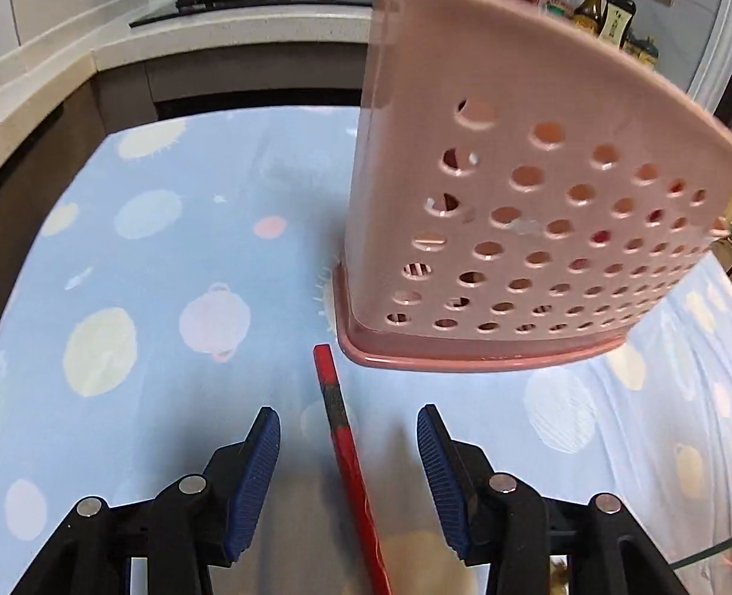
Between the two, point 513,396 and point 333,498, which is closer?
point 333,498

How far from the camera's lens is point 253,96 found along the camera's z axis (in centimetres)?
47.7

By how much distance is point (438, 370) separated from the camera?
0.163 meters

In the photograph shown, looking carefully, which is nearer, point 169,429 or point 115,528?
point 115,528

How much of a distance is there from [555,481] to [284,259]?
6.89 inches

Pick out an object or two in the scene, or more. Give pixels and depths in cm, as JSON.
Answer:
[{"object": "spotted cloth", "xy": [138, 300], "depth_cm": 16.3}, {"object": "pink plastic basket", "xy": [525, 199], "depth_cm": 9.2}, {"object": "red chopstick", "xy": [352, 467], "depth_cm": 13.3}]

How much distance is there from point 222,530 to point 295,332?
108 millimetres

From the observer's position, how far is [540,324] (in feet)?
0.480

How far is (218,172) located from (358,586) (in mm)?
247

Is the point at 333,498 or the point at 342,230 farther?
the point at 342,230

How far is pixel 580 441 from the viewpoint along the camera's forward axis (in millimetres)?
150

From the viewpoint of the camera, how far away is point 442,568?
112 mm

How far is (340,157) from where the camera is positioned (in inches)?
9.62

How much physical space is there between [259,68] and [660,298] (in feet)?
1.749

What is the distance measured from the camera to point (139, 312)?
0.159 meters

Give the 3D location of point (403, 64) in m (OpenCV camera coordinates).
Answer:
(0.009, -0.050, 0.067)

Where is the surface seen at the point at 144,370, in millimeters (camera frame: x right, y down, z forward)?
(-100, 32, 142)

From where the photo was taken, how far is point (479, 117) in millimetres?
73
